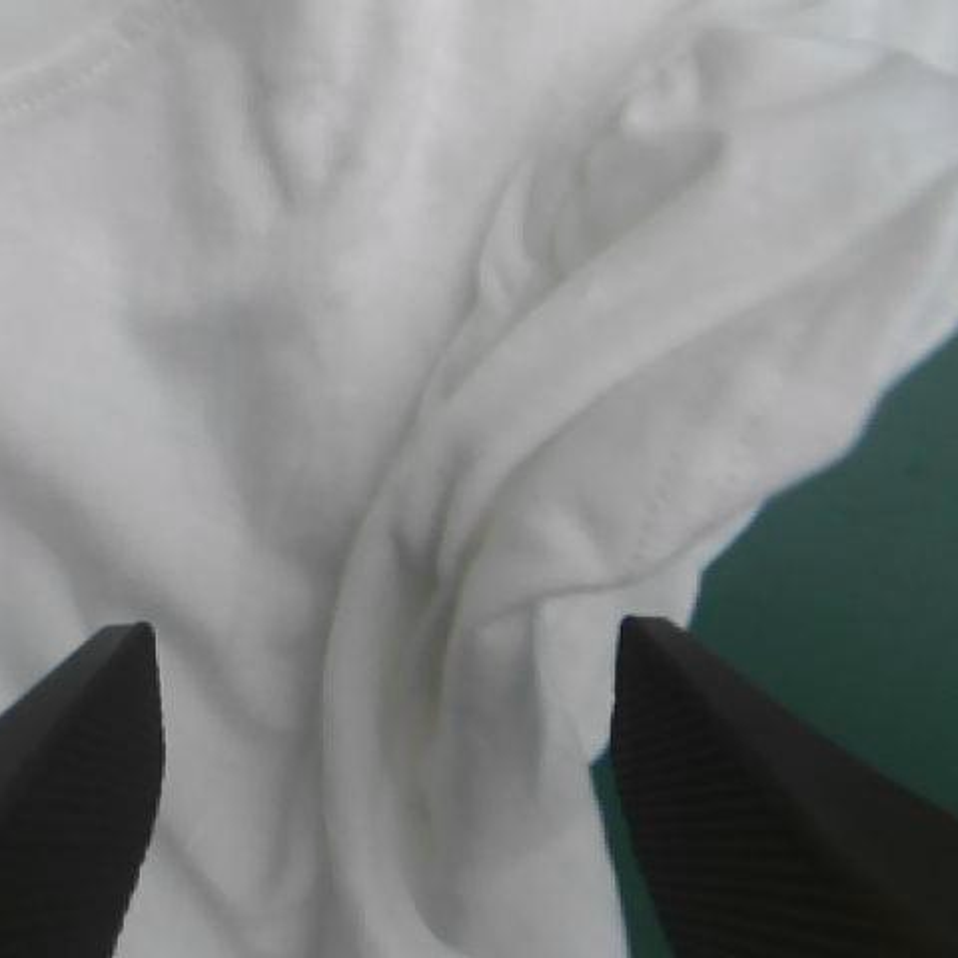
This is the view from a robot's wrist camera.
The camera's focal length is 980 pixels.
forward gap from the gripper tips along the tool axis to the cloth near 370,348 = 59 millimeters
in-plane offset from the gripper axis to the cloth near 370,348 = left by 1 millimeter, then up by 27 millimeters
